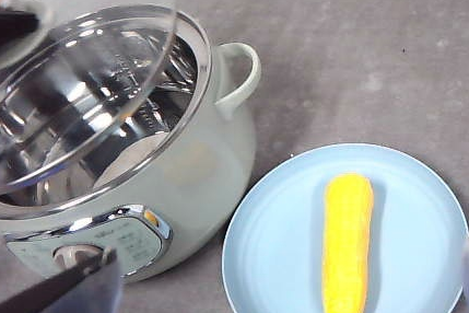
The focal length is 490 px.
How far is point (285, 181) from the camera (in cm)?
46.1
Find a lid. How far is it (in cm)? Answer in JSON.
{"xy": [58, 70], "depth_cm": 47.9}
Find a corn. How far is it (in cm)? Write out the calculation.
Position in the image: (349, 251)
Edge pixels: (323, 253), (369, 254)
Size in the image = sqrt((369 - 323)^2 + (254 - 253)^2) = 46 px
Physical size: about 3.6 cm
Depth = focal length * physical size / size in the image = 490 * 3.6 / 46 = 38.3 cm
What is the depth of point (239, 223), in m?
0.44
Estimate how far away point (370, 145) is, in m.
0.45
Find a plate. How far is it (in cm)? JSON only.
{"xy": [407, 279], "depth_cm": 38.7}
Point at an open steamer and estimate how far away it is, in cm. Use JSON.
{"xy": [200, 170], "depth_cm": 39.1}
